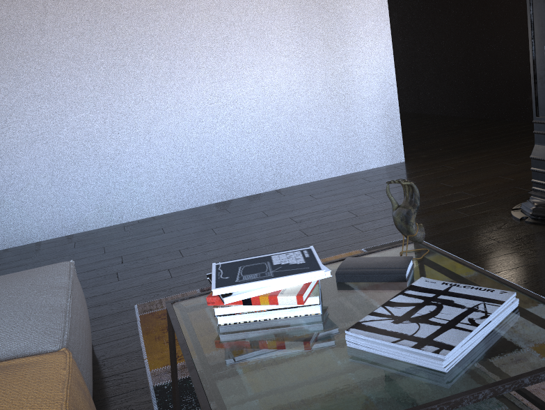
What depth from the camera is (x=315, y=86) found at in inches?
183

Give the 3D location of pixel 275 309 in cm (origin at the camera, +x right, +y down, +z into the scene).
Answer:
(1, 24, 144)

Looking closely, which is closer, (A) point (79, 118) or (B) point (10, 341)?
(B) point (10, 341)

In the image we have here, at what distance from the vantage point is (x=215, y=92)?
4.44 meters

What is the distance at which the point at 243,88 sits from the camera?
4.49 meters

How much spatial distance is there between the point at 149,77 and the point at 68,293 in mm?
2537

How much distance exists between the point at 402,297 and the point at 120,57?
3.36 meters

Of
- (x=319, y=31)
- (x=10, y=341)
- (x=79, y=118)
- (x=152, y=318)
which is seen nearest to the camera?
(x=10, y=341)

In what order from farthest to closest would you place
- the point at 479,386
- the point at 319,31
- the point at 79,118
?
1. the point at 319,31
2. the point at 79,118
3. the point at 479,386

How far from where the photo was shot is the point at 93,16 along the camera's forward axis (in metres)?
4.11

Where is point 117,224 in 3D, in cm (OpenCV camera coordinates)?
(-112, 14, 442)

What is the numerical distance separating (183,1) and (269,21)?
631mm

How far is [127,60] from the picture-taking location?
166 inches

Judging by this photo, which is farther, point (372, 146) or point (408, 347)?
point (372, 146)

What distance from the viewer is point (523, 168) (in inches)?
163

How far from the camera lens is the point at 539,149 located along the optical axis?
10.2ft

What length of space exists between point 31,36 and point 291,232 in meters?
2.18

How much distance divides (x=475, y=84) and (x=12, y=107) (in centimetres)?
452

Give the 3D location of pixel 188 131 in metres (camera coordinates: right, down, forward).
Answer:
(-0.60, -0.53, 4.44)

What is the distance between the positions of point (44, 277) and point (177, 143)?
2.35 metres

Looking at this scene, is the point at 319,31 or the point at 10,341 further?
the point at 319,31

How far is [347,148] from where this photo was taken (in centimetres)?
481

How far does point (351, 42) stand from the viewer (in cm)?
466
